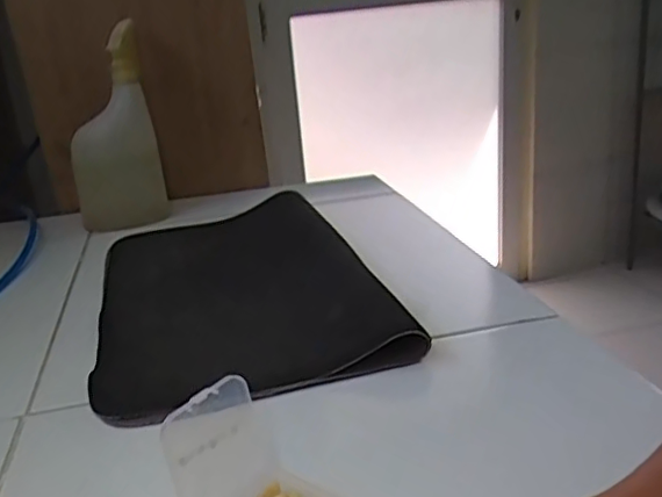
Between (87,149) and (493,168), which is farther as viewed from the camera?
(493,168)

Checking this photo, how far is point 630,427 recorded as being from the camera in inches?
18.49

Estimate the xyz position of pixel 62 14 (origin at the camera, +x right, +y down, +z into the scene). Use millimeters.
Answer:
(-314, -273, 774)

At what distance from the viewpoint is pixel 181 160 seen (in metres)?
0.91

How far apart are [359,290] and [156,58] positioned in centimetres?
46.4

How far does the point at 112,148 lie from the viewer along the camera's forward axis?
0.77 meters

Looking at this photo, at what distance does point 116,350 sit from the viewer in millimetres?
499

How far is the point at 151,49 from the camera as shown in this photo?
81.9 centimetres

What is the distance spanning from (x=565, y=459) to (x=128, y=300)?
0.37m

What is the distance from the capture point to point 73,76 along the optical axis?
79.9 centimetres

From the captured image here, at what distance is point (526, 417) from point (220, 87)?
0.56 meters

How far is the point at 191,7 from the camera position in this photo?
2.593 feet

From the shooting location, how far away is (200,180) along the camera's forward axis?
0.93m

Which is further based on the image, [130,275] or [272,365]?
[130,275]

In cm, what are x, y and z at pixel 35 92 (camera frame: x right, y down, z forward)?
(-35.3, -18.6, 79.1)

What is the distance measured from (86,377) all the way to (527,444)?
318 millimetres

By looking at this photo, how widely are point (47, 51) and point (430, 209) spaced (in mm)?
1440

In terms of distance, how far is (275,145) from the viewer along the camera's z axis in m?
1.62

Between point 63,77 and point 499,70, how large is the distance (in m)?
0.88

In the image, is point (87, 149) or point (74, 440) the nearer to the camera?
point (74, 440)

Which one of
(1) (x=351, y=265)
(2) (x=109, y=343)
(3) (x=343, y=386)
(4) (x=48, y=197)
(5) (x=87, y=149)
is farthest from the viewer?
(4) (x=48, y=197)

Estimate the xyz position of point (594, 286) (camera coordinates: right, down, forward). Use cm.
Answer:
(88.5, 12.7, 223.1)

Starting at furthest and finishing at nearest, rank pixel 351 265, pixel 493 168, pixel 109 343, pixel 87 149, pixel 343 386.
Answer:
1. pixel 493 168
2. pixel 87 149
3. pixel 351 265
4. pixel 109 343
5. pixel 343 386
